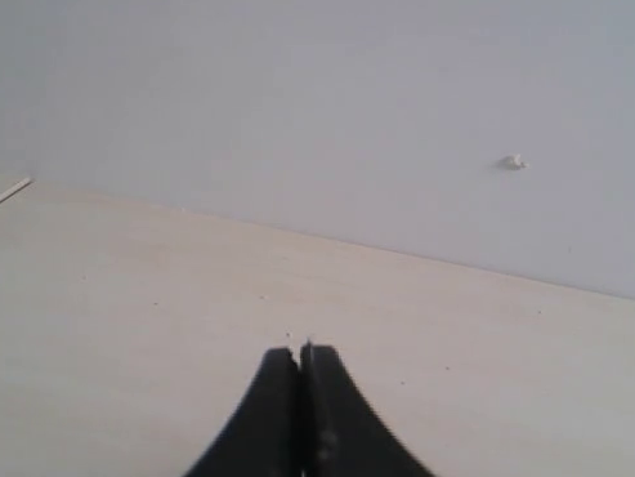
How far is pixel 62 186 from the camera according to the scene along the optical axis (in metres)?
0.722

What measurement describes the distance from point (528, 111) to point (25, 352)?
0.480 metres

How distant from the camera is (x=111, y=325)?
50.3 centimetres

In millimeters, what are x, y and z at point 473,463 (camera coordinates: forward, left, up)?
(440, -105, -152)

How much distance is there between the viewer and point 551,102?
23.49 inches

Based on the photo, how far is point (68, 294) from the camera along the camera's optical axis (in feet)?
1.748

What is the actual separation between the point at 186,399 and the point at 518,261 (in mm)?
405

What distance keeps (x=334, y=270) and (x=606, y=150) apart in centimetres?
28.4

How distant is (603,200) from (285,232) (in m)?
0.328

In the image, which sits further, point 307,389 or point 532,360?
point 532,360

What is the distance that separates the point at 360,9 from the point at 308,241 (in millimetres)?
253

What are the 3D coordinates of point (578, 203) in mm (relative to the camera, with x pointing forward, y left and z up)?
(648, -260, 36)

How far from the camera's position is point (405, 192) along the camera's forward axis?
665mm

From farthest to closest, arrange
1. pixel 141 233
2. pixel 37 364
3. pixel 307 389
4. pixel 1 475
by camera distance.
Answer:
pixel 141 233 > pixel 37 364 > pixel 1 475 > pixel 307 389

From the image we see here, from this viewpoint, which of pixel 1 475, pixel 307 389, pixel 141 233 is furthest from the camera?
pixel 141 233

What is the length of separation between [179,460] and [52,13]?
0.449m

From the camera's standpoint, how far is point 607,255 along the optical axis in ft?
2.219

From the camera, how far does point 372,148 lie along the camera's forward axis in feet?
2.108

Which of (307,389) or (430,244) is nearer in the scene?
(307,389)

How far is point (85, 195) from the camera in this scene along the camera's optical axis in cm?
71.2

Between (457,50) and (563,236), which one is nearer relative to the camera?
(457,50)

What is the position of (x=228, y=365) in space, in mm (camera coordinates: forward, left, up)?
(486, 68, -97)

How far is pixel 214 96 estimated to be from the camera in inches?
24.88
